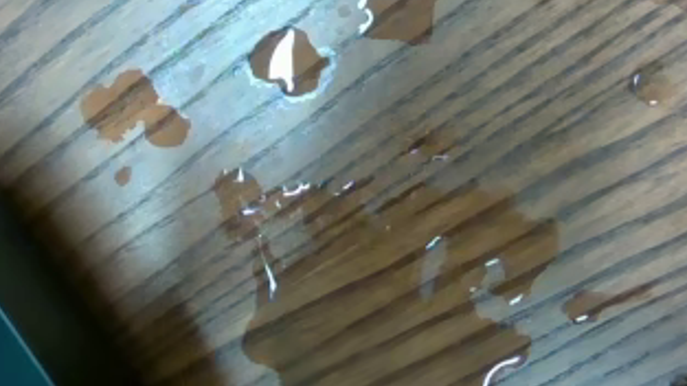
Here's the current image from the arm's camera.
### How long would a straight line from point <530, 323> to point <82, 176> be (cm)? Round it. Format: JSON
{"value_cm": 12}

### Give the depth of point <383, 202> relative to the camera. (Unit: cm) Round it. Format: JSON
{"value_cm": 18}

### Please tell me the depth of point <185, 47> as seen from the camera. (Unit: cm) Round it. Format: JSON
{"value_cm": 17}

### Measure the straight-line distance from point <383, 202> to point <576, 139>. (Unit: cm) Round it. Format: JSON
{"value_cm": 5}

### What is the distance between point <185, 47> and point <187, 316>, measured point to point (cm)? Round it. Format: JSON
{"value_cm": 7}

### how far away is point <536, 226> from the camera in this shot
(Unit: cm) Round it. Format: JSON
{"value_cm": 18}

